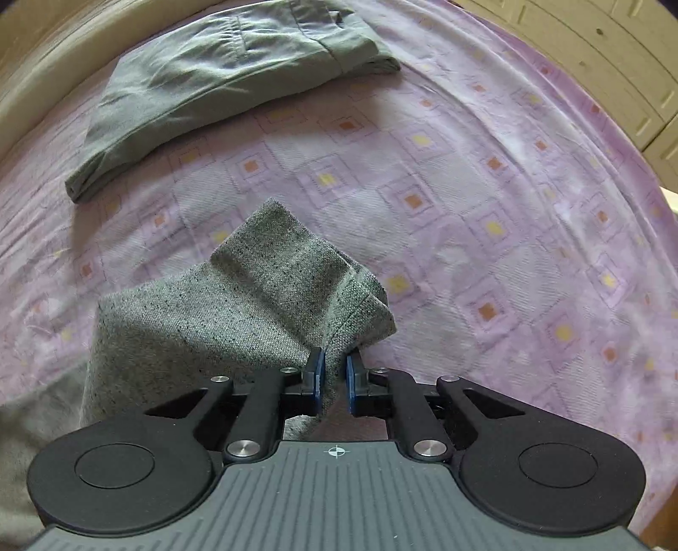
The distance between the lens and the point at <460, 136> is 22.2 cm.
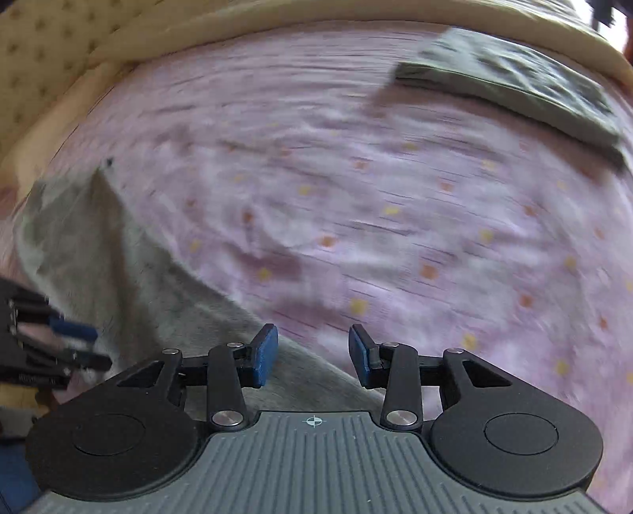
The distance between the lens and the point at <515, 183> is 21.7 cm.
